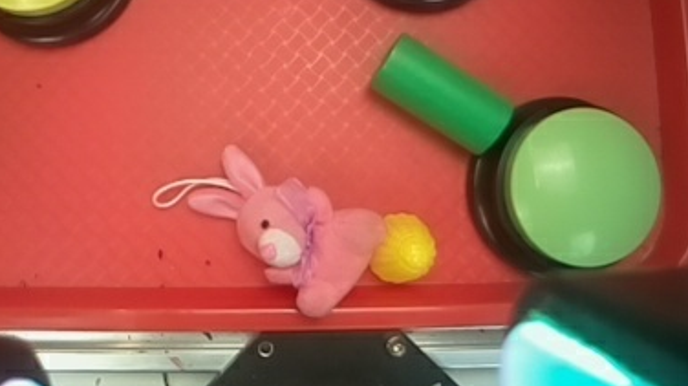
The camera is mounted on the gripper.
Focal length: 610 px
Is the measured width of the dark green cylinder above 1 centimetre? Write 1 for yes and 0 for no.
1

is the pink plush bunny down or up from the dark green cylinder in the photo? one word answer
down

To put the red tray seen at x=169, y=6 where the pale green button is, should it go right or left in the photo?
right

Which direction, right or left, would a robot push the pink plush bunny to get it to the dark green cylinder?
right

